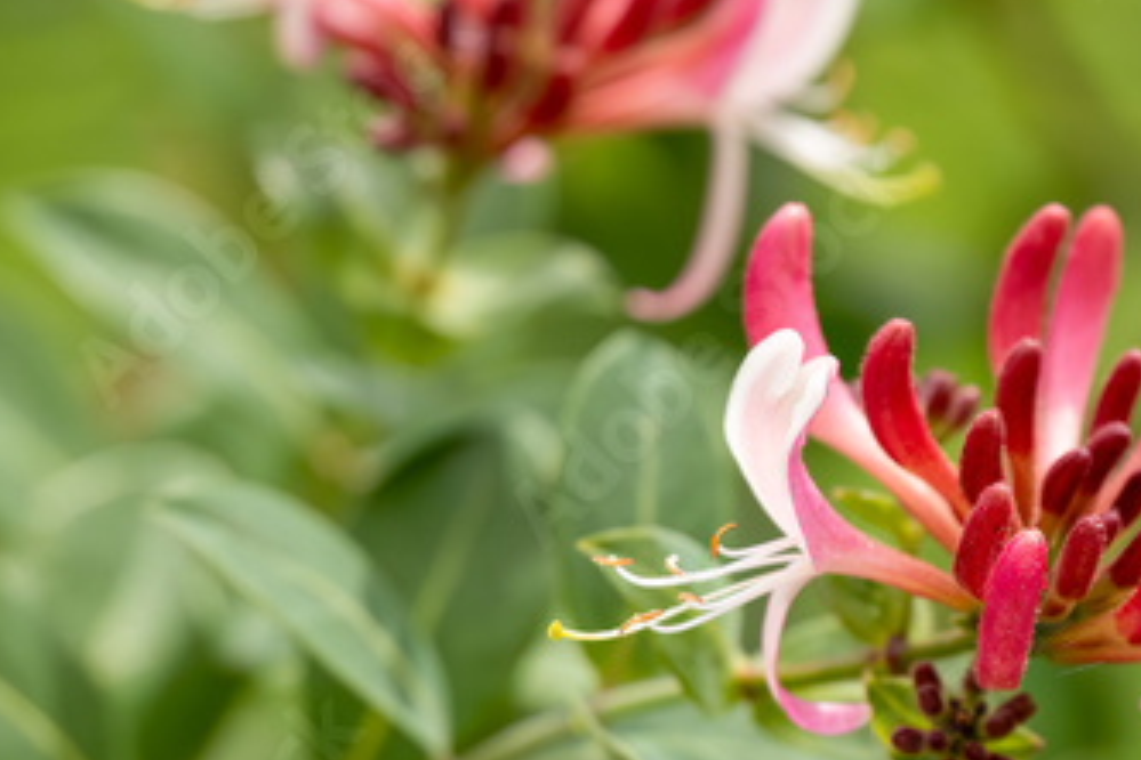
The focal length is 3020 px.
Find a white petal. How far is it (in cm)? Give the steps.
Position in the image: (776, 419)
Edge pixels: (779, 528), (782, 330)
Size in pixels = sqrt((782 - 779)^2 + (528 - 330)^2) = 198 px
Physical size: about 1.7 cm
Distance = focal length * physical size / size in pixels = 3020 * 1.7 / 198 = 25.9 cm
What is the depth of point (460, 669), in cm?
32.9
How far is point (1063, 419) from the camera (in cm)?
29.8
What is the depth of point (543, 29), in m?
0.367
